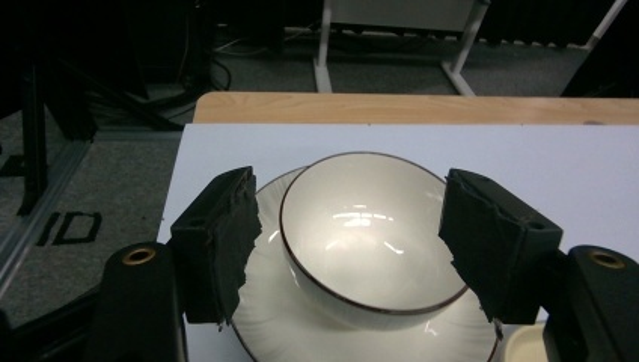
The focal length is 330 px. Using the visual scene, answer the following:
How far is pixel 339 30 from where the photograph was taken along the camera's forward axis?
201.6cm

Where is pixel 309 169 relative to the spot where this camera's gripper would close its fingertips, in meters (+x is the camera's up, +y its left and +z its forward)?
(0.015, 0.016, 0.100)

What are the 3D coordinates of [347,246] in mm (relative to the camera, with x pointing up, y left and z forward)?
(-50, -21, 252)

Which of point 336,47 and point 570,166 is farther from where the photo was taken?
point 336,47

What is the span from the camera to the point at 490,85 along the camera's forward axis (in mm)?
1780

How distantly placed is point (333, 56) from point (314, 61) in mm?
185

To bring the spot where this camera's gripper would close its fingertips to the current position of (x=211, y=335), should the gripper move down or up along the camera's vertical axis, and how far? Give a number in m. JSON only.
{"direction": "down", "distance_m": 0.089}

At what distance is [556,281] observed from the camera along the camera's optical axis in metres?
0.07

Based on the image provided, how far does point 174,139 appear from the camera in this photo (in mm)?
1267

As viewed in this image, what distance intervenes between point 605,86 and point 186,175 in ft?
5.10

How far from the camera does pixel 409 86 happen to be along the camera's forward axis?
1.65 metres

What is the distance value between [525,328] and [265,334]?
166 mm

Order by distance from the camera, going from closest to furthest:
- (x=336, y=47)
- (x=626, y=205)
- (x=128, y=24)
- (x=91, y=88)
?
1. (x=626, y=205)
2. (x=91, y=88)
3. (x=128, y=24)
4. (x=336, y=47)

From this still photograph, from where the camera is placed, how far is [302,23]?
72.77 inches

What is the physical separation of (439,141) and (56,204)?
1152 mm

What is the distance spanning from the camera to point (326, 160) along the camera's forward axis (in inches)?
8.59

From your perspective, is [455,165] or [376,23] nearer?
[455,165]

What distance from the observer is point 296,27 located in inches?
73.37

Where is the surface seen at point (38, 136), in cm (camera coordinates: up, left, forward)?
(14.1, 88.5, 102.1)

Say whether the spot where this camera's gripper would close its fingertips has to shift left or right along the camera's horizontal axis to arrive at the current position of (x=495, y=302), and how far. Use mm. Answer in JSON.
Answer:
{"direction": "right", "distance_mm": 32}

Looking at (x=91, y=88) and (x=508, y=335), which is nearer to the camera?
(x=508, y=335)

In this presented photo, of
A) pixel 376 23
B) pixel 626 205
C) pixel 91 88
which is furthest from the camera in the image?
pixel 376 23

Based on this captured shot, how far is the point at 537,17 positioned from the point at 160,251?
8.612ft

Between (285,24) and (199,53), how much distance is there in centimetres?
65.3

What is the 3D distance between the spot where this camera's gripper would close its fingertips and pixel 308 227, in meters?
0.14

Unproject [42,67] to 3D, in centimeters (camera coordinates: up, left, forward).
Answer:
(35.6, 86.1, 101.0)

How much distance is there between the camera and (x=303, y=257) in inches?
9.55
